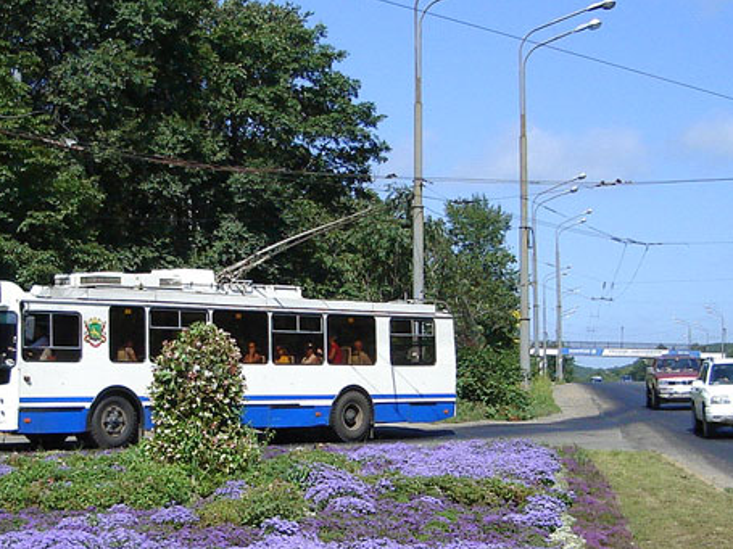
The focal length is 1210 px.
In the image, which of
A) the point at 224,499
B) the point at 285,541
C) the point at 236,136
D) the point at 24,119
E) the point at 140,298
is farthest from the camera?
the point at 236,136

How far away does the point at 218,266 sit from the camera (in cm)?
3745

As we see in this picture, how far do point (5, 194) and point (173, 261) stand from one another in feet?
22.2

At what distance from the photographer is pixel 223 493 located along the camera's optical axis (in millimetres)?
12310

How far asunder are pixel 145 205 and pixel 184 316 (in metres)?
15.1

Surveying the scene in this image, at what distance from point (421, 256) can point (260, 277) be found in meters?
10.6

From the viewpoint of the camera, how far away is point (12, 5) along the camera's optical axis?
116 feet

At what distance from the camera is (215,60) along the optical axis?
1549 inches

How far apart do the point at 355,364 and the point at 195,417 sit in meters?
12.4

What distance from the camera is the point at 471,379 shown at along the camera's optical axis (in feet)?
130

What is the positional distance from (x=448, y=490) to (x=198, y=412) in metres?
3.04

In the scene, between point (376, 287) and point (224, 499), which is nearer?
point (224, 499)

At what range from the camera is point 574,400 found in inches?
2239

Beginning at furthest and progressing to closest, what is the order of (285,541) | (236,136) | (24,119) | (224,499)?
(236,136) > (24,119) > (224,499) > (285,541)

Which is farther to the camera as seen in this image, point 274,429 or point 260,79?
point 260,79

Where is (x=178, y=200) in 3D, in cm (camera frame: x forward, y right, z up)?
(3755, -588, 230)

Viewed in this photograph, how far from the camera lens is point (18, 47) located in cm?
3626

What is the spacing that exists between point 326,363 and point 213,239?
13304mm

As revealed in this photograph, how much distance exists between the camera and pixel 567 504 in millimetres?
13085

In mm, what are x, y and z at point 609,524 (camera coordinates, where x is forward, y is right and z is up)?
(11853, 2372, -2446)

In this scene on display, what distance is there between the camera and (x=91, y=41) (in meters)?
36.3

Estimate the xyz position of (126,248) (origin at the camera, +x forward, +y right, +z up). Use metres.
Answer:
(35.63, -7.13, 0.77)
